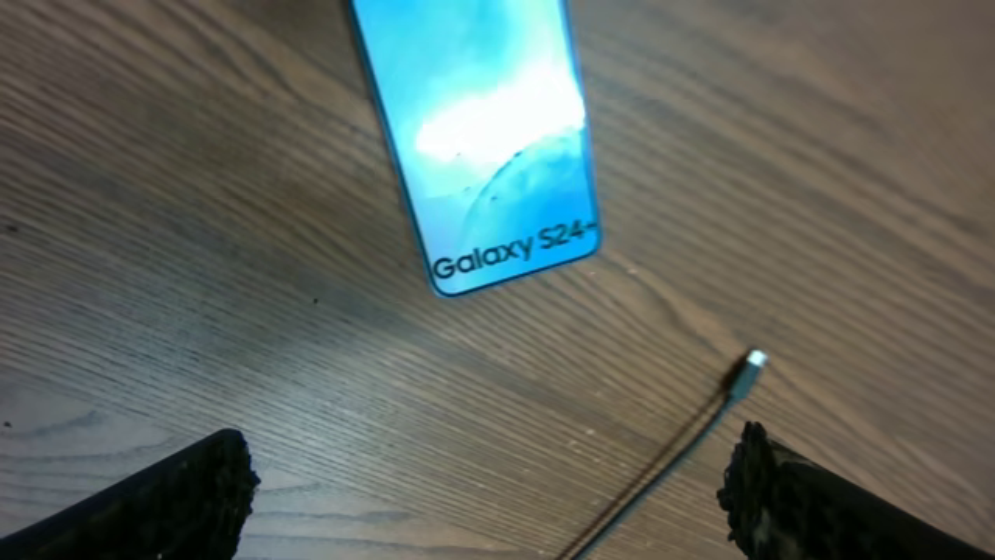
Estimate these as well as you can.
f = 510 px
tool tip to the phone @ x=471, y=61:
141 mm
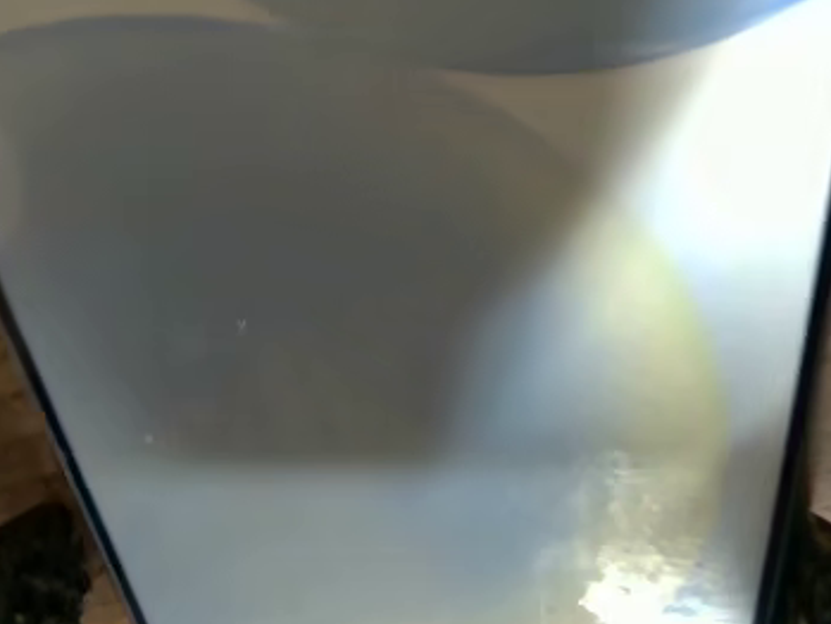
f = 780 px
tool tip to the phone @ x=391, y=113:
55 mm
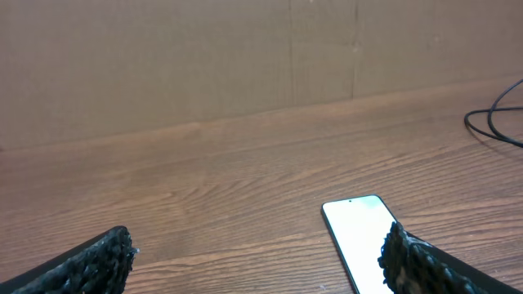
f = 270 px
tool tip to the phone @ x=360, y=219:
244 mm
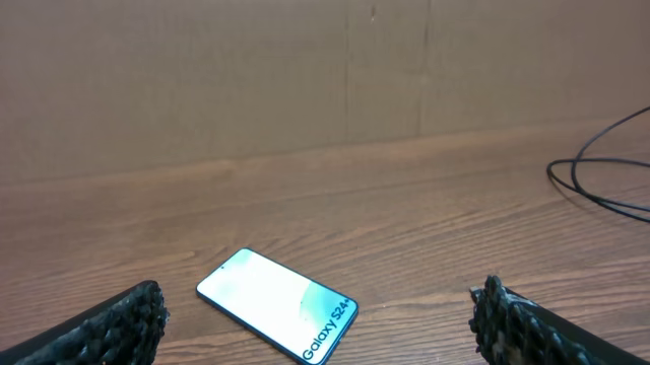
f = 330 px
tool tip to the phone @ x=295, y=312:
231 mm
